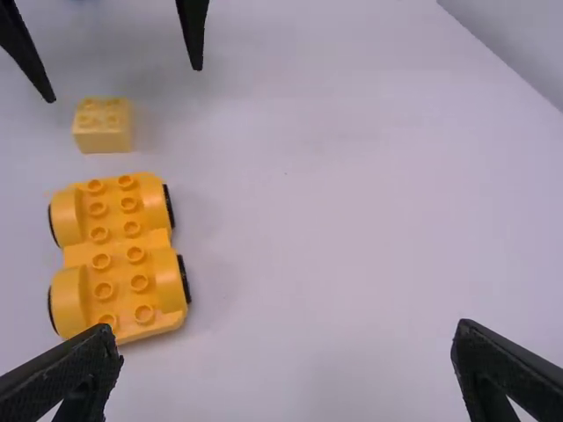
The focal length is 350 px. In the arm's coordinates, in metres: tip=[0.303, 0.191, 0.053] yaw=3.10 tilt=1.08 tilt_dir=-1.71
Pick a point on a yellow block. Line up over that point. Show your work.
Yellow block: pixel (121, 279)
Spot straight below the gripper: (251, 393)
Offset right in the picture ≈ -0.069 m
Offset up in the picture ≈ 0.045 m
Picture right, in the arm's axes = (cos(yaw), sin(yaw)) = (cos(3.10), sin(3.10)) = (-0.999, 0.042)
Picture up, in the arm's axes = (-sin(yaw), cos(yaw)) = (-0.042, -0.999)
Move = offset right * picture right + offset up * picture up = -0.069 * (-0.999, 0.042) + 0.045 * (-0.042, -0.999) = (0.067, -0.048) m
Goal = tip + move = (0.303, 0.191) + (0.067, -0.048) = (0.370, 0.143) m
Length of the move = sqrt(0.067^2 + (-0.048)^2) = 0.082 m
Lined up before moving (within 0.02 m)? 0.082 >= 0.02, so no
